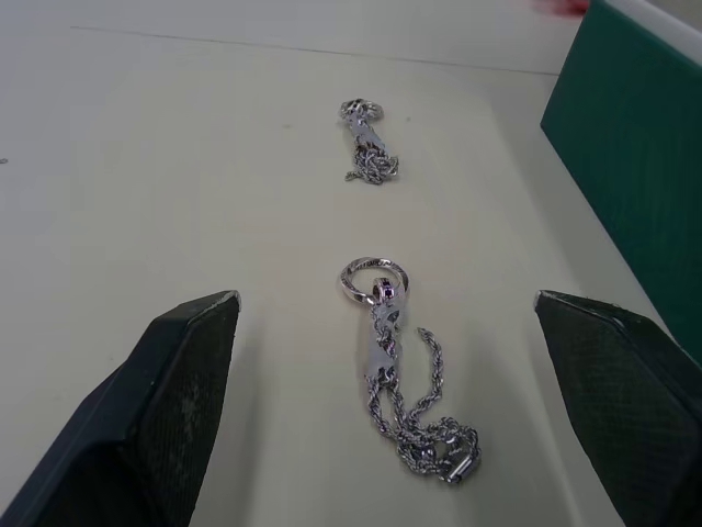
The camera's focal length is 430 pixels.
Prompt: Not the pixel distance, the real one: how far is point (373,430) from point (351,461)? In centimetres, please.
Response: That's roughly 0.9 centimetres.

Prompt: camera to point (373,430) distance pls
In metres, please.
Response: I'd say 0.102 metres.

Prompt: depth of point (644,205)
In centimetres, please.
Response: That's 14.4 centimetres.

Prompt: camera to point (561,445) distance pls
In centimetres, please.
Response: About 10.2 centimetres from the camera.

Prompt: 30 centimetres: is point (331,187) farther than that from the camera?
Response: No

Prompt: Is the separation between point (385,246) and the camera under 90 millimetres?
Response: No

